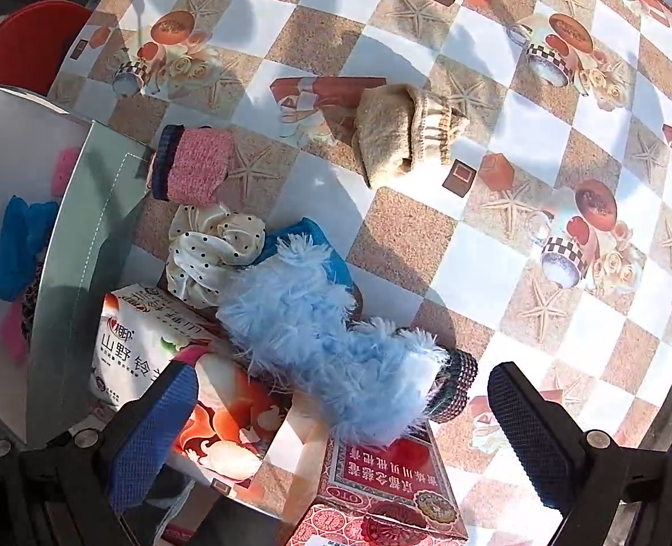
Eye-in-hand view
Do you think pixel (54, 274) or pixel (494, 490) is closer to the camera?
Answer: Pixel (54, 274).
I'd like to know the distance between pixel (54, 274) and pixel (548, 435). Roughly is fine.
Answer: ~28 centimetres.
What distance is pixel (303, 185) from the camera at? Roughly is fine.
Answer: ~26 centimetres.
what depth is pixel (548, 435) at
Roughly is fine.
Answer: ~7 centimetres.
What's the camera depth reading for pixel (384, 122)? Roughly is fine.
Answer: ~21 centimetres.
